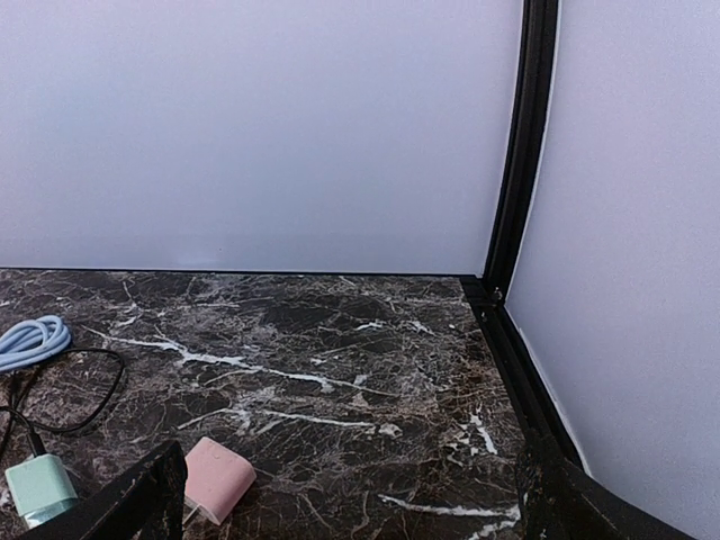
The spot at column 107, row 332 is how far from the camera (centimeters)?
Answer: 34.2 centimetres
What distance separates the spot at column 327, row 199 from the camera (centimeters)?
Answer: 44.0 centimetres
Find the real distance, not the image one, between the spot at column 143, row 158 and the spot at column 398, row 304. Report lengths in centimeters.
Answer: 34.4 centimetres
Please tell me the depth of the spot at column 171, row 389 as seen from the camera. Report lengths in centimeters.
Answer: 28.8 centimetres
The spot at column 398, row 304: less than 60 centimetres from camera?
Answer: Yes
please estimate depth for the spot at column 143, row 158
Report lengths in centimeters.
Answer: 40.2 centimetres
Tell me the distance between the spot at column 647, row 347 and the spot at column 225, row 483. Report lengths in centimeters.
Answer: 29.7 centimetres
